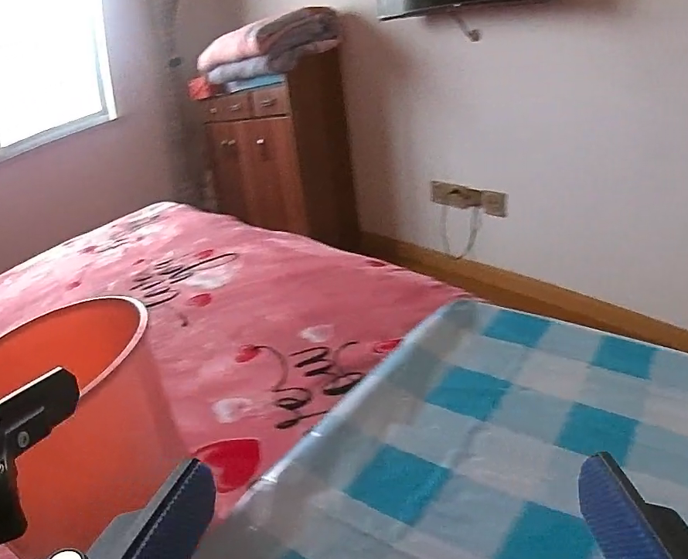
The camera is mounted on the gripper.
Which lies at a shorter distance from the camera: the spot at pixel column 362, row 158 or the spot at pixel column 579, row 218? The spot at pixel column 579, row 218 is nearer.
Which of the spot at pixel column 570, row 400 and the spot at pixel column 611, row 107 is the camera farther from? Probably the spot at pixel column 611, row 107.
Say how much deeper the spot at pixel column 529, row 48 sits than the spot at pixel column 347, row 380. Approximately 0.71 metres.
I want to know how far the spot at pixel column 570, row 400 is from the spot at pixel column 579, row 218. ~1.24 metres
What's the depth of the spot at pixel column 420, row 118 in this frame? Estimated at 1.77 metres.
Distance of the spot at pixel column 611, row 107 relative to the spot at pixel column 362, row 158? I'd say 1.16 metres.
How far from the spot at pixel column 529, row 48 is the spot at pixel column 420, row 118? They're about 0.55 metres apart.
